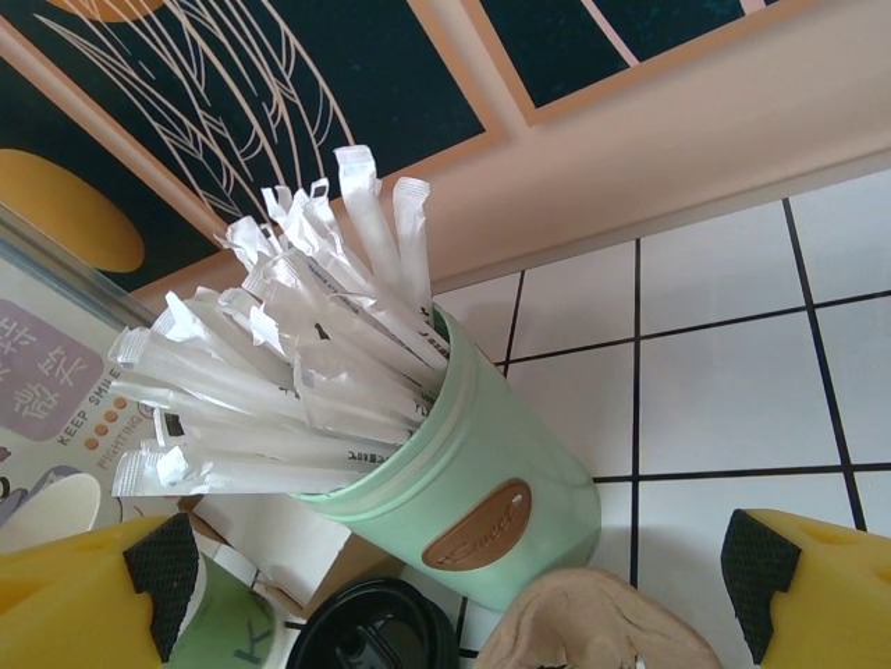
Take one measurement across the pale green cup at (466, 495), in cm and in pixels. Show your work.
True span ≈ 9.4 cm
Endpoints: (413, 568), (531, 409)
Span in pixels = √((531 − 413)² + (568 − 409)²) = 198 px
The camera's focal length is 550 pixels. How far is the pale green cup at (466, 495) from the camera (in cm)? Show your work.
Distance from the camera = focal length × true span / span in pixels = 550 × 9.4 / 198 = 26.1 cm
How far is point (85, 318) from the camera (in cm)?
40.5
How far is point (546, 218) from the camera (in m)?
0.47
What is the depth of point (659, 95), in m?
0.37
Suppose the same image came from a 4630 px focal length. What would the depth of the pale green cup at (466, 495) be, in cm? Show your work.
Distance from the camera = focal length × true span / span in pixels = 4630 × 9.4 / 198 = 219.8 cm
